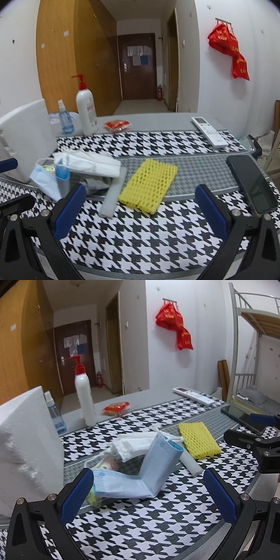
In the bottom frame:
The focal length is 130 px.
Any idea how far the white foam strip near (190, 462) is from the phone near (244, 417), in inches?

11.0 in.

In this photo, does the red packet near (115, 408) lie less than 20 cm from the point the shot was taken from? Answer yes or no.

No.

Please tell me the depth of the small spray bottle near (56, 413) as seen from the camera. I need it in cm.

32.1 cm.

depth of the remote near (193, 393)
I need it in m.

0.484 m.

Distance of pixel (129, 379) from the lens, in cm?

189.5 cm.

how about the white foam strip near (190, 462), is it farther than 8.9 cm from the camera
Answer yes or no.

Yes.

